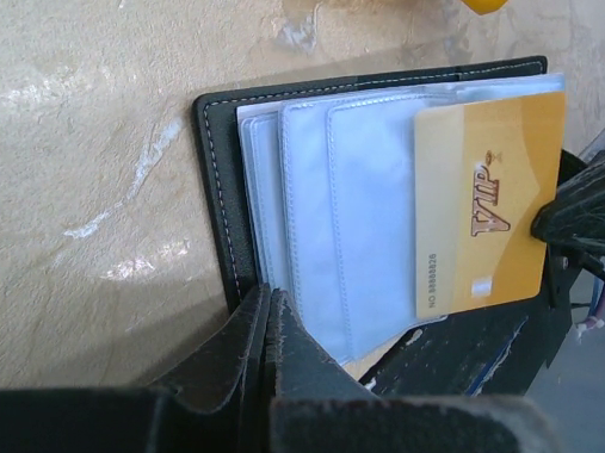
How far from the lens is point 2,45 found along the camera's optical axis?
99 mm

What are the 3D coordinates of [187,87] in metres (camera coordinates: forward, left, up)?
(0.133, 0.033, 0.040)

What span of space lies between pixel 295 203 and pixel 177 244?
37mm

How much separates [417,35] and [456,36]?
40mm

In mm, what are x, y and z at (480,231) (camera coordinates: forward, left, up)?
(178, -68, -2)

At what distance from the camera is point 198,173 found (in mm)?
136

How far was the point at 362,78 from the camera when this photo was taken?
0.169 metres

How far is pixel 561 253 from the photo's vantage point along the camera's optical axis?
1.159 feet

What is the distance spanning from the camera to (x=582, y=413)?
0.430 m

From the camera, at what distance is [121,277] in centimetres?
12.1

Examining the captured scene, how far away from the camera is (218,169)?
0.135 m

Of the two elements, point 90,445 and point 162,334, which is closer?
point 90,445

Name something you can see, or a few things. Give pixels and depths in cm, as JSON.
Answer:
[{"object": "gold credit card", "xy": [491, 213], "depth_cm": 17.5}]

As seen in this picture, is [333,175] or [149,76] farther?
[333,175]

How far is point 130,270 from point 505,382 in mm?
258

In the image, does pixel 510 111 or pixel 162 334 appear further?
pixel 510 111

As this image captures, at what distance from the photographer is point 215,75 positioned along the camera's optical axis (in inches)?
5.48

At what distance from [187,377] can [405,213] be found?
106 millimetres
